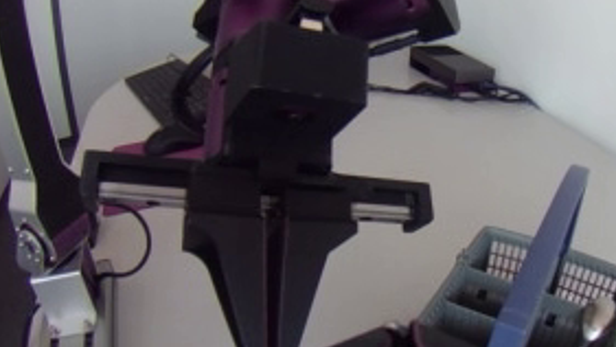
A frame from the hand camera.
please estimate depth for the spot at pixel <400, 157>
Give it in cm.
It's 84.2 cm away.
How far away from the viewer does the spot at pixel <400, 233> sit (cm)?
It's about 64.4 cm away.
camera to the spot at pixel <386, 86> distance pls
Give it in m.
1.155 m.
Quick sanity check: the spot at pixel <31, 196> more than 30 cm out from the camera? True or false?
true
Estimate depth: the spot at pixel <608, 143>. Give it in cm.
Looks like 85.8 cm.
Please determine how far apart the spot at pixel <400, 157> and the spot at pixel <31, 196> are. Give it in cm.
About 60.6 cm apart.
